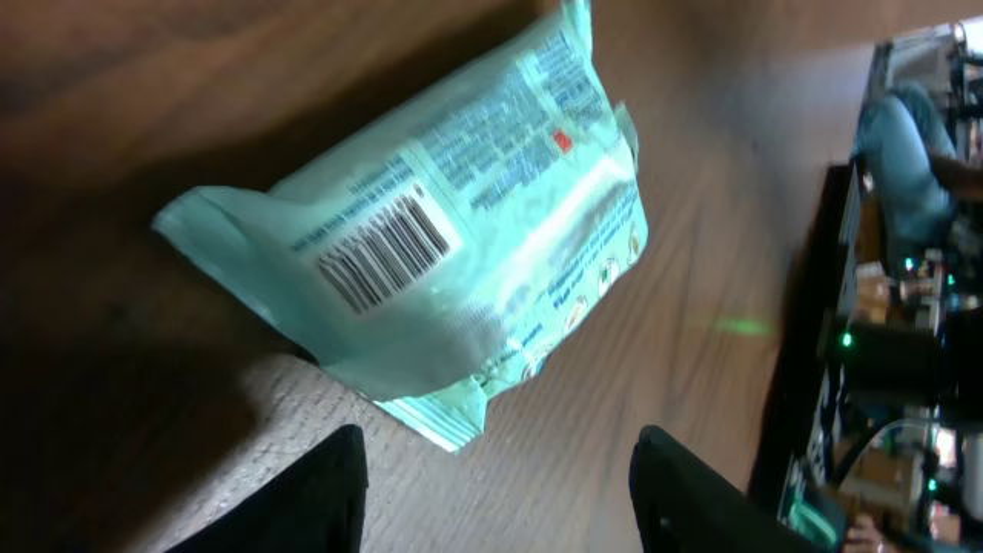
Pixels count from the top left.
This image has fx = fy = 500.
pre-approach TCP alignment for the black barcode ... left: 1.8 centimetres, up: 3.6 centimetres
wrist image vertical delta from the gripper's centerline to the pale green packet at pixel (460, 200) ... up: 4.1 centimetres
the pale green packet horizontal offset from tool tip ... left: 0.6 centimetres
